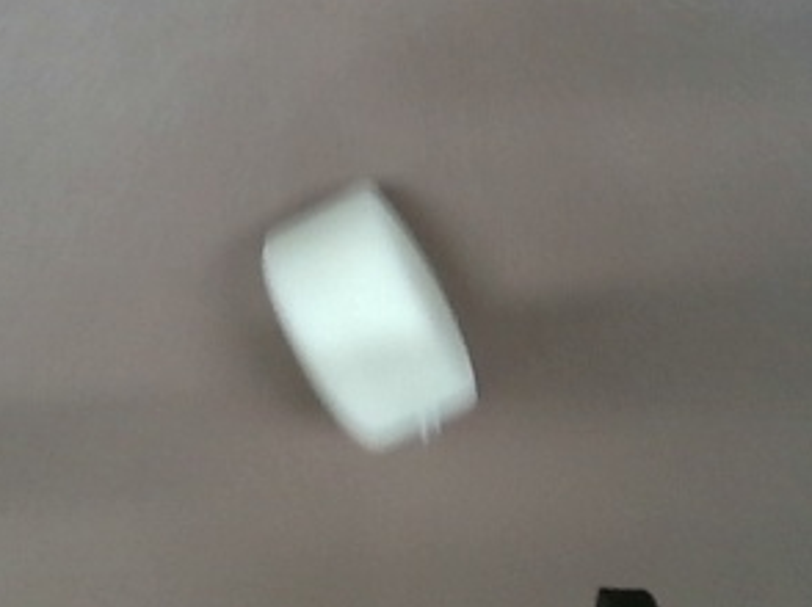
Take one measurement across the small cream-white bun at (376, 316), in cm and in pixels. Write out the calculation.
Actual size ≈ 4.0 cm
Opposite edges: (295, 357), (441, 285)
Size in pixels = √((441 − 295)² + (357 − 285)²) = 163 px
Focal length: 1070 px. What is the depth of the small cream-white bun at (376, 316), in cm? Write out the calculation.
Depth = focal length × actual size / size in pixels = 1070 × 4.0 / 163 = 26.3 cm
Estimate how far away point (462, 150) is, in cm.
28.8
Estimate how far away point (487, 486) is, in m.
0.304
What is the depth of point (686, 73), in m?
0.282
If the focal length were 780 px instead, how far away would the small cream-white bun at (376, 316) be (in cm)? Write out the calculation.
Depth = focal length × actual size / size in pixels = 780 × 4.0 / 163 = 19.1 cm
